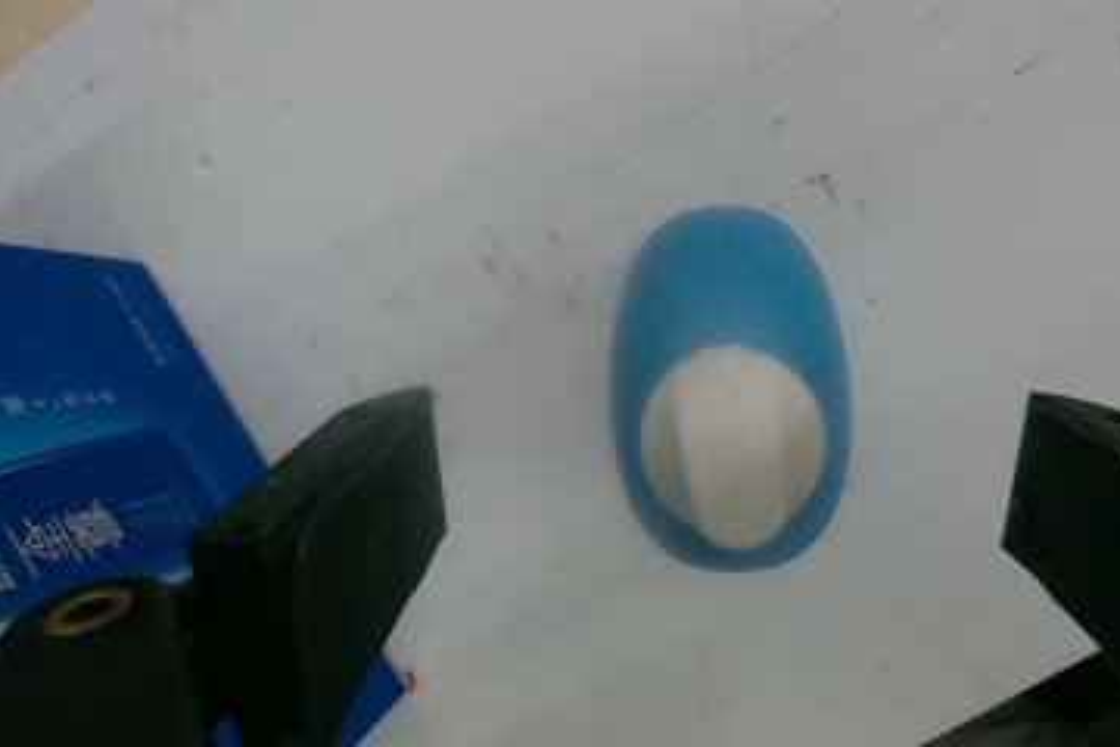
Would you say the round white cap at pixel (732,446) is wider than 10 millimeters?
Yes
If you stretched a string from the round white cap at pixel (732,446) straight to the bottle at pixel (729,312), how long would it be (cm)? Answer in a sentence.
The 3D distance between the round white cap at pixel (732,446) and the bottle at pixel (729,312) comes to 3.5 centimeters.
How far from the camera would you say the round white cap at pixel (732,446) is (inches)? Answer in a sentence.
From where the picture was taken, the round white cap at pixel (732,446) is about 4.4 inches away.
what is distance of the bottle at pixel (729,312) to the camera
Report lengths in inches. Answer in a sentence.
Relative to the camera, the bottle at pixel (729,312) sits at a depth of 5.3 inches.
